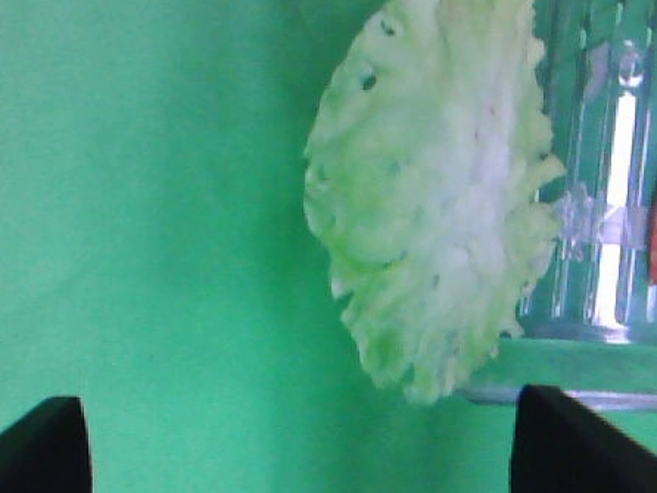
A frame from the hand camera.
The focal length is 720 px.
closer to viewer the point at (429,158) vs the point at (121,303) - the point at (429,158)
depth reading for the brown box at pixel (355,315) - not in frame
the point at (189,6) distance from viewpoint - 23.4 cm
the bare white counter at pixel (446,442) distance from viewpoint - no bare white counter visible
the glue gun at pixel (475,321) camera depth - can't see any glue gun
